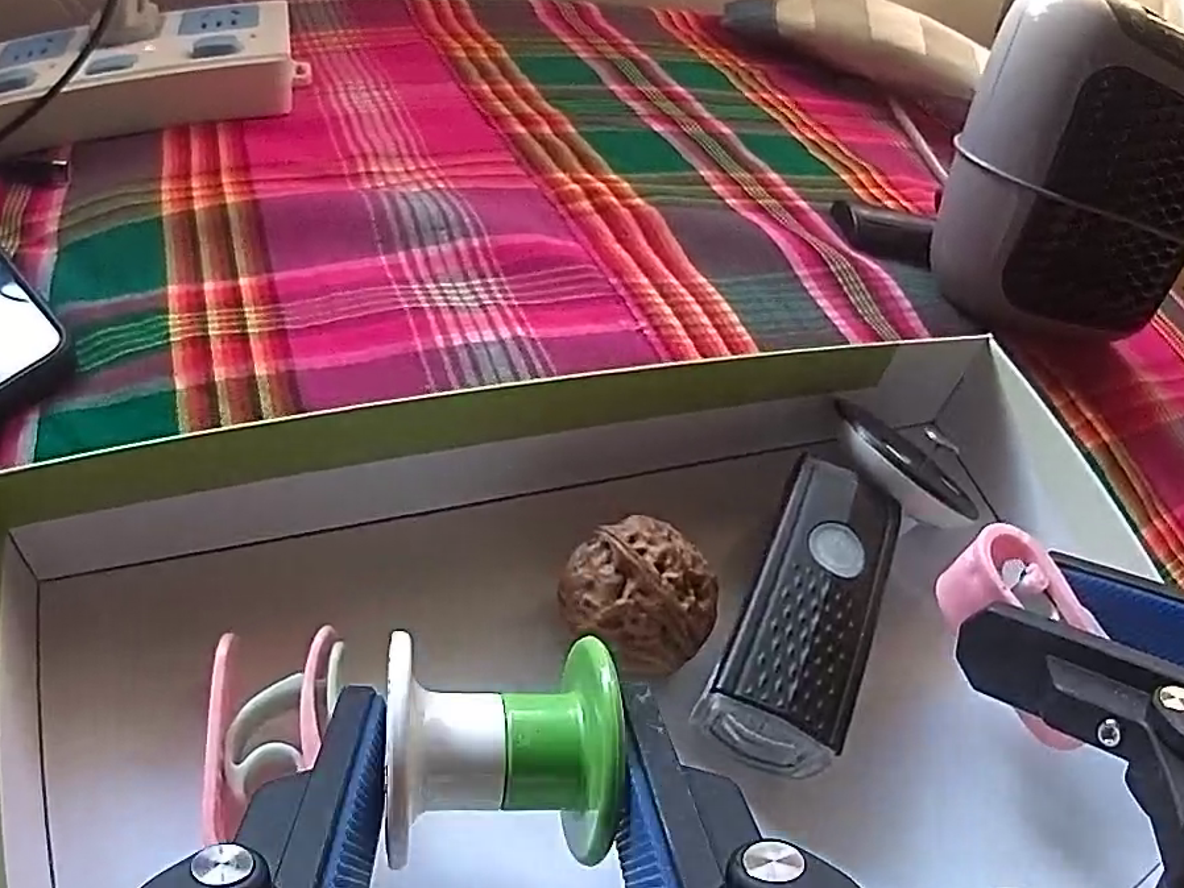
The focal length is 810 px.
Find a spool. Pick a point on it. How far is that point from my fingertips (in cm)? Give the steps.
Where the fingertips would meet: at (490, 713), depth ≈ 13.1 cm
Spool: at (452, 750), depth ≈ 10.2 cm
Forward = object depth − fingertip depth = 10.2 − 13.1 = -2.9 cm
Right of the fingertips ≈ -0.5 cm
Down from the fingertips ≈ -0.2 cm
Total distance = √(forward² + right² + down²) = √((-2.9)² + (-0.5)² + (-0.2)²) = 2.9 cm
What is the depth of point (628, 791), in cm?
9.9
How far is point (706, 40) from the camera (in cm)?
39.7
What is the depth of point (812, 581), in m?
0.147
